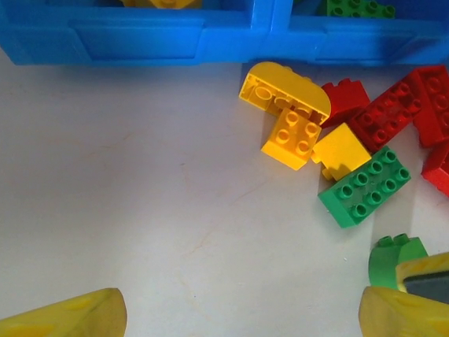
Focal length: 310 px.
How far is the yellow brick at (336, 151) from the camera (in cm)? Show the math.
True size ≈ 3.1 cm
Edge pixels: (325, 136), (351, 171)
Size in the image = √((351 - 325)² + (171 - 136)²) = 44 px
Distance from the camera = focal length × true size / size in the image = 310 × 3.1 / 44 = 21.8 cm
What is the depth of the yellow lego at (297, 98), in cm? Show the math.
True size ≈ 6.3 cm
Edge pixels: (247, 75), (329, 113)
Size in the image = √((329 - 247)² + (113 - 75)²) = 90 px
Distance from the camera = focal length × true size / size in the image = 310 × 6.3 / 90 = 21.7 cm
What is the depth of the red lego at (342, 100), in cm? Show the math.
True size ≈ 2.8 cm
Edge pixels: (338, 83), (347, 119)
Size in the image = √((347 - 338)² + (119 - 83)²) = 37 px
Distance from the camera = focal length × true size / size in the image = 310 × 2.8 / 37 = 23.5 cm
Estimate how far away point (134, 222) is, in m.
0.201
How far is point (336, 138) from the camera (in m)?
0.218
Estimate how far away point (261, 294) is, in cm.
20.6
